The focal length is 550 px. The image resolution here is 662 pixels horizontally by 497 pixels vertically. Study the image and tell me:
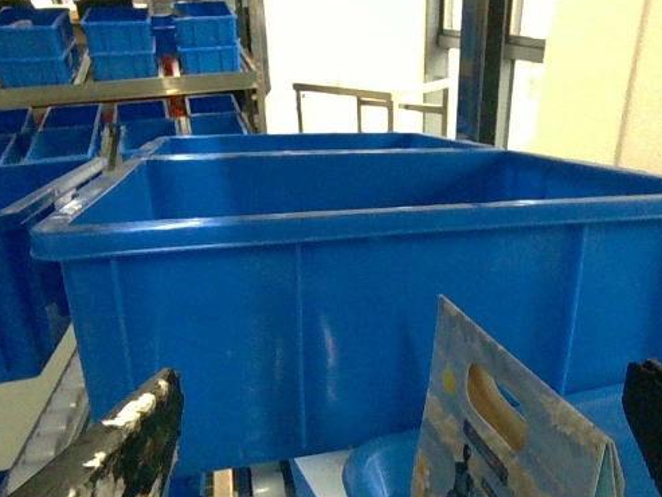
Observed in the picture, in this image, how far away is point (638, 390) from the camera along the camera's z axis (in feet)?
0.312

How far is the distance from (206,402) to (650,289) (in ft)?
1.066

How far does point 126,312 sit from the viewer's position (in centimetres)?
30.9

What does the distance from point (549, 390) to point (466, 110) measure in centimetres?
73.6

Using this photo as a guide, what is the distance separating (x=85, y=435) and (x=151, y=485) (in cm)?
1.5

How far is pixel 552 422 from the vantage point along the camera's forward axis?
0.171m

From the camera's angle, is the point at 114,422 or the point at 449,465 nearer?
the point at 114,422

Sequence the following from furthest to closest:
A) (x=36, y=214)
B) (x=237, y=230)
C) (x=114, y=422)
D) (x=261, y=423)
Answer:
(x=36, y=214), (x=261, y=423), (x=237, y=230), (x=114, y=422)

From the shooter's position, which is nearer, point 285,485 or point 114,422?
point 114,422

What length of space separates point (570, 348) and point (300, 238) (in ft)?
0.709

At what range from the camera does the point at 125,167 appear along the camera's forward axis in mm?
537

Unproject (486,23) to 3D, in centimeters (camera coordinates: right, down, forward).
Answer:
(22.4, -32.4, 77.3)

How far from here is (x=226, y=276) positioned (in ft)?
1.028

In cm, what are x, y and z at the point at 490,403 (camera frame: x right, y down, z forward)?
(6.6, 6.5, 22.0)

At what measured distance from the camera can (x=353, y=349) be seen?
0.345 m

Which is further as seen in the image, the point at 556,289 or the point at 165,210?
the point at 165,210

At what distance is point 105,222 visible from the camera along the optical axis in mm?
391

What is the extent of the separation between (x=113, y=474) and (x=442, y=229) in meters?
0.271

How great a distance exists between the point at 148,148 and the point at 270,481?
52.2 centimetres

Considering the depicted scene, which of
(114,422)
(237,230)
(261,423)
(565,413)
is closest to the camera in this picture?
(114,422)

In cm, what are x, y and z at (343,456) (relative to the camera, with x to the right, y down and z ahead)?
(0.9, 14.4, 37.0)

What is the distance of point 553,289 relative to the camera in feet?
1.201

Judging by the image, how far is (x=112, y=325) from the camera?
0.309m
